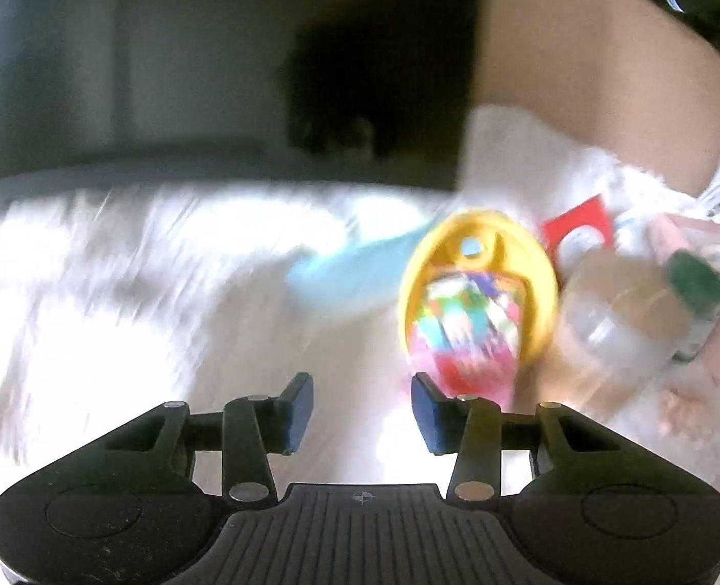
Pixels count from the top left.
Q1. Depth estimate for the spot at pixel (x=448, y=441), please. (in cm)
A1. 9.7cm.

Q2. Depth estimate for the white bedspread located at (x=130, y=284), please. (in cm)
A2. 22.6cm.

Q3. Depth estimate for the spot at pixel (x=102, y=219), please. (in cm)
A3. 24.3cm.

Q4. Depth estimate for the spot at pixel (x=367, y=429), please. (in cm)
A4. 23.2cm.

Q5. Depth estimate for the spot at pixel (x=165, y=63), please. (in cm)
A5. 17.4cm.

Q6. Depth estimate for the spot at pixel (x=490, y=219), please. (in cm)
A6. 20.0cm.

